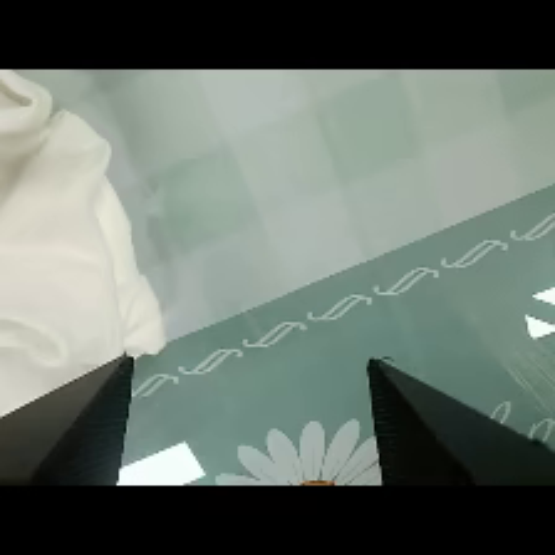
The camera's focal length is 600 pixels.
The distance between the lens and pixel (318,382) is 0.310 meters.
The distance between the lens and pixel (288,142) is 0.260 meters.
The distance between the lens and pixel (26,105) is 0.248 meters.
The distance between the lens and pixel (380,97) is 0.256 meters.
The distance between the lens and pixel (75,107) is 0.248 meters.
The distance between the lens and pixel (199,308) is 0.288 meters.
The estimated depth of pixel (390,201) from the camera is 0.275 meters.
distance from pixel (288,142) to pixel (380,97) is roughly 0.043 meters
